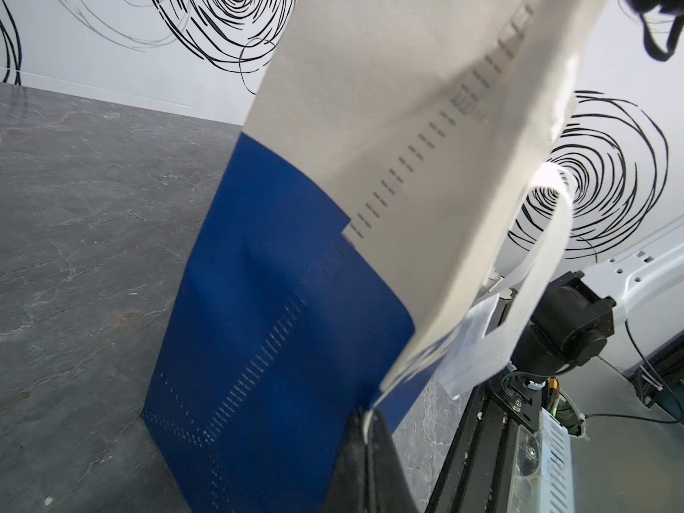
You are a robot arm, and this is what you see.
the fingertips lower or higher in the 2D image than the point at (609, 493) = higher
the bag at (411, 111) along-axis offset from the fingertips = 2.7 cm
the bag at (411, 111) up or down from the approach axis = up
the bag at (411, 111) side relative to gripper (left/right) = right
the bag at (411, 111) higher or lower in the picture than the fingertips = higher
